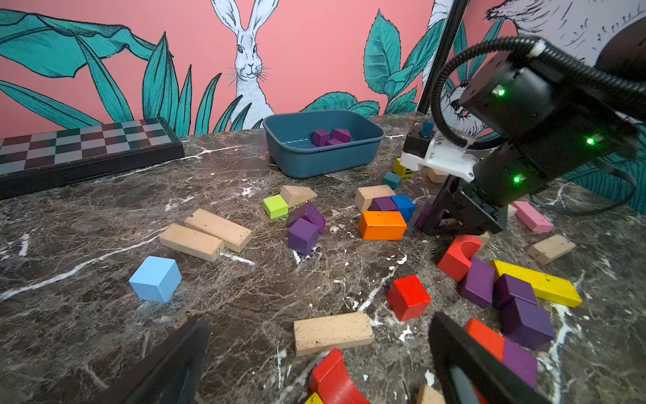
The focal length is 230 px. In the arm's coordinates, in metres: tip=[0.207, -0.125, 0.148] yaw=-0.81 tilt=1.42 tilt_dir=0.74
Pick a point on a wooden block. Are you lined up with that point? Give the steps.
Wooden block: at (321, 334)
Spot straight below the gripper: below the picture
Gap right in the picture: about 0.017 m
Gap up in the picture: about 0.053 m
Picture right, in the arm's axes = (cos(yaw), sin(yaw)) = (cos(-0.81), sin(-0.81)) = (0.689, -0.724)
Picture up, in the arm's axes = (-sin(yaw), cos(yaw)) = (0.724, 0.689)
Move = gap right * picture right + gap up * picture up = 0.017 * (0.689, -0.724) + 0.053 * (0.724, 0.689) = (0.050, 0.024) m
Goal = tip + move = (0.207, -0.125) + (0.050, 0.024) = (0.257, -0.101) m
Length of the move = sqrt(0.050^2 + 0.024^2) = 0.055 m
Lined up (within 0.02 m)? 0.055 >= 0.02, so no
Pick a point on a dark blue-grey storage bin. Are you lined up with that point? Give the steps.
Dark blue-grey storage bin: at (303, 160)
Spot straight below the gripper: below the picture
Gap right in the picture: about -0.013 m
Gap up in the picture: about 0.314 m
Picture right, in the arm's axes = (cos(yaw), sin(yaw)) = (cos(-0.81), sin(-0.81)) = (0.689, -0.724)
Picture up, in the arm's axes = (-sin(yaw), cos(yaw)) = (0.724, 0.689)
Move = gap right * picture right + gap up * picture up = -0.013 * (0.689, -0.724) + 0.314 * (0.724, 0.689) = (0.218, 0.226) m
Goal = tip + move = (0.207, -0.125) + (0.218, 0.226) = (0.425, 0.101) m
Length of the move = sqrt(0.218^2 + 0.226^2) = 0.314 m
Lined up (within 0.02 m)? 0.314 >= 0.02, so no
